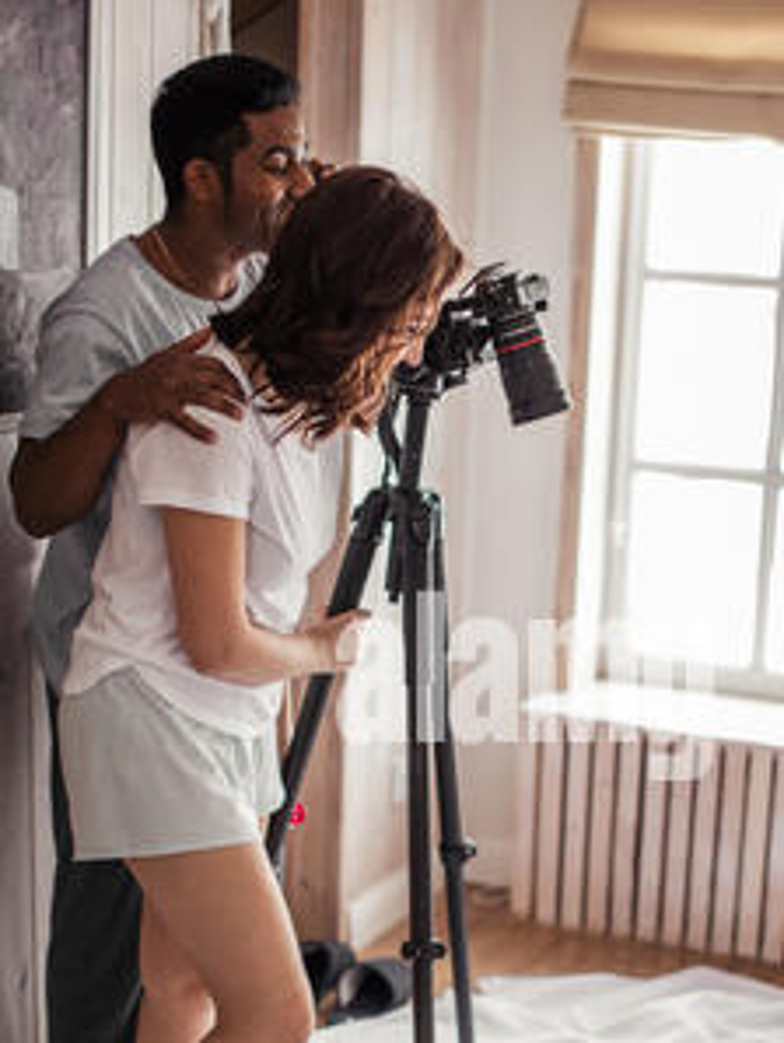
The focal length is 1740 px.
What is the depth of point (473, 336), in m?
2.12
